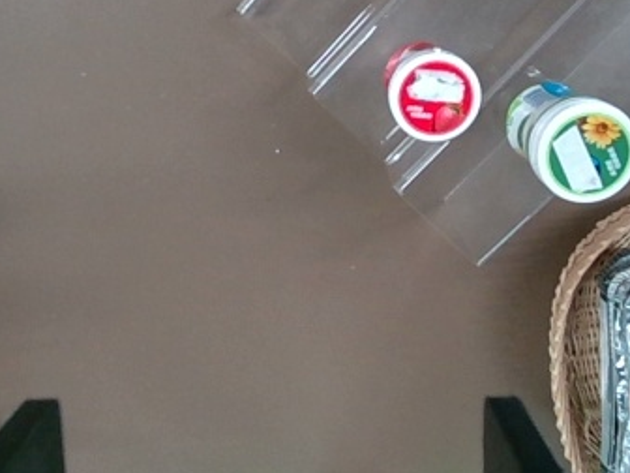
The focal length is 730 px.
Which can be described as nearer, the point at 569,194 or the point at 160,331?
the point at 569,194

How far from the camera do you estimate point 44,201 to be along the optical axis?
63.5 cm

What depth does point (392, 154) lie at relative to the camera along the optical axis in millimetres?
604

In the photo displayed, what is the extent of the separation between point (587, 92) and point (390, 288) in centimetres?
27.0

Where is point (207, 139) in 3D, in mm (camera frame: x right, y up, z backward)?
(-92, 83, -612)

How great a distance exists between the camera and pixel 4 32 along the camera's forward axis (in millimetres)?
585

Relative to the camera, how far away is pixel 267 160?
0.62 meters

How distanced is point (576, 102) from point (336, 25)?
259mm

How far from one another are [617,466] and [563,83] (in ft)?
1.16

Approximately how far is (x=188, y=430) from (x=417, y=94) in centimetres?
43.0

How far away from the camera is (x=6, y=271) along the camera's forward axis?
66.0 cm

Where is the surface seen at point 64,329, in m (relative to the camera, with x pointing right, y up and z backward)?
(-0.230, -0.084, -0.678)

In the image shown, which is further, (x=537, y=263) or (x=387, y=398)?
(x=387, y=398)

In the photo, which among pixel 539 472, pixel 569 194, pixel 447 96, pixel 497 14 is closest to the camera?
pixel 539 472

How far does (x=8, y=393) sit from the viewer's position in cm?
70.3

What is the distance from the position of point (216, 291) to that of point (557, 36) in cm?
37.1

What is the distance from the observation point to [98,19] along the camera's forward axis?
0.58 m

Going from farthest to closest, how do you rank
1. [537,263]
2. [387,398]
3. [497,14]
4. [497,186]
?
[387,398], [537,263], [497,186], [497,14]

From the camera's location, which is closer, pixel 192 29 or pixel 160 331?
pixel 192 29

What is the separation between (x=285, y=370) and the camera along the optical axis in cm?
68.6

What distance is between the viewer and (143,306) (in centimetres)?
66.8

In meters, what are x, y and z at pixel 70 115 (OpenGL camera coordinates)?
(-0.208, 0.103, -0.607)

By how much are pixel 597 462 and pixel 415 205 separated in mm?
275
